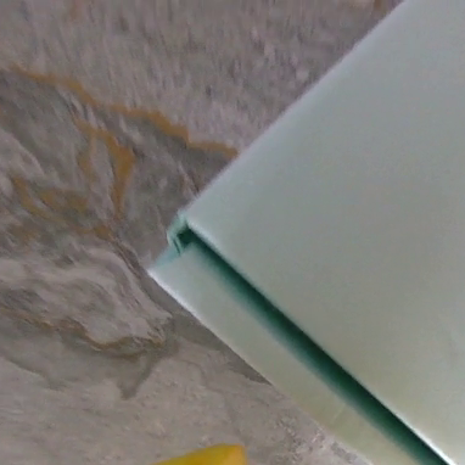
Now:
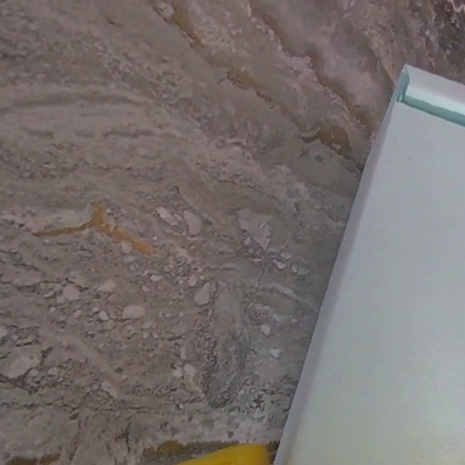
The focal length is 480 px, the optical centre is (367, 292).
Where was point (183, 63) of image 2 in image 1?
out of view
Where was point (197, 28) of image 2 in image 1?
out of view
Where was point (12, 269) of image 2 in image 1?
[319, 29]
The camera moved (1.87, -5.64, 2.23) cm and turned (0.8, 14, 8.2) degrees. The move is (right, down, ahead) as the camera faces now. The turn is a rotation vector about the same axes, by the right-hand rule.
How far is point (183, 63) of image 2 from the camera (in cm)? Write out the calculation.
Match in image 1: out of view, so can't triangulate
Estimated depth ≈ 10.7 cm
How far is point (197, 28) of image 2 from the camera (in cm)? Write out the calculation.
Match in image 1: out of view, so can't triangulate
Estimated depth ≈ 10.9 cm
